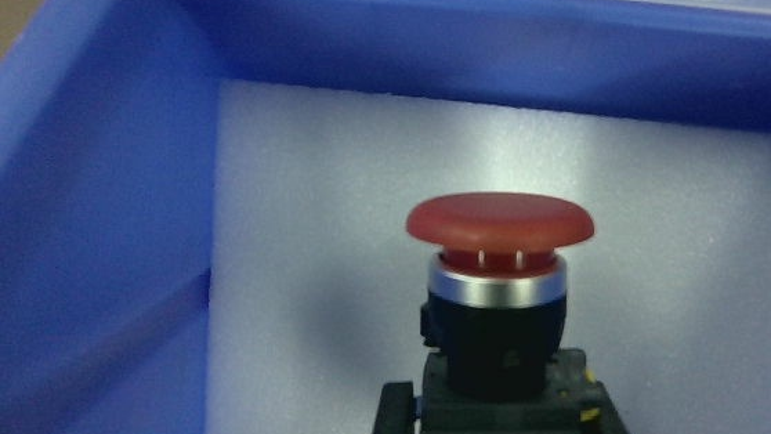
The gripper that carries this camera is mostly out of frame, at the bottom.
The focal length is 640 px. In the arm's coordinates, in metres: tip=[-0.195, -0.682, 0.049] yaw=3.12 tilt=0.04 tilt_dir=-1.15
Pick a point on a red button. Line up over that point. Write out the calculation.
Red button: pixel (489, 231)
Going straight down, the gripper lands at: (492, 420)
Error right in the image ~ -0.001 m
Error up in the image ~ 0.051 m
Image right, in the arm's axes = (cos(yaw), sin(yaw)) = (cos(3.12), sin(3.12)) = (-1.000, 0.022)
Image up, in the arm's axes = (-sin(yaw), cos(yaw)) = (-0.022, -1.000)
Move = error right * image right + error up * image up = -0.001 * (-1.000, 0.022) + 0.051 * (-0.022, -1.000) = (0.000, -0.051) m
New position = tip + move = (-0.195, -0.682) + (0.000, -0.051) = (-0.195, -0.733) m
Length of the move = sqrt(0.000**2 + (-0.051)**2) = 0.051 m
Lined up before the move (within 0.02 m)? 0.051 >= 0.02, so no
